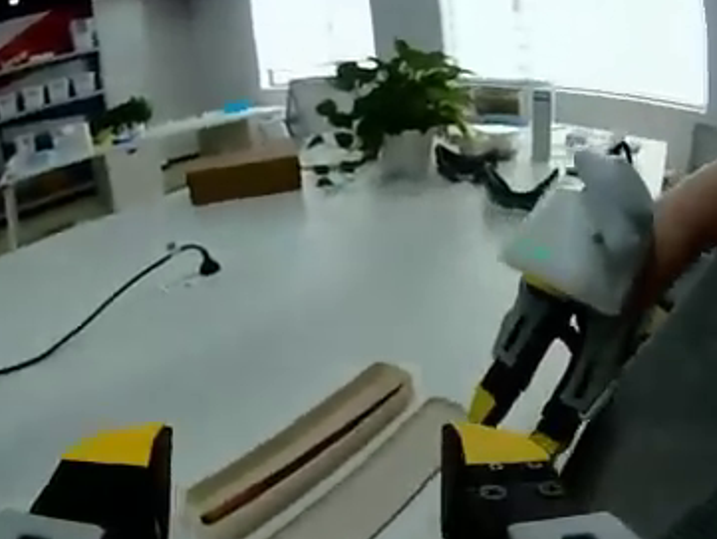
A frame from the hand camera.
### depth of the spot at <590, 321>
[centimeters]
approximately 22.7 cm

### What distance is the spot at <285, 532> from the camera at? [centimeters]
approximately 27.8 cm

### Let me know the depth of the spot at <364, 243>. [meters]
approximately 0.753 m

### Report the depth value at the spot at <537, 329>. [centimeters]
approximately 26.2 cm

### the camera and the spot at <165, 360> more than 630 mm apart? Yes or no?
no

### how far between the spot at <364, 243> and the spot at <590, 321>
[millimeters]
approximately 548 mm

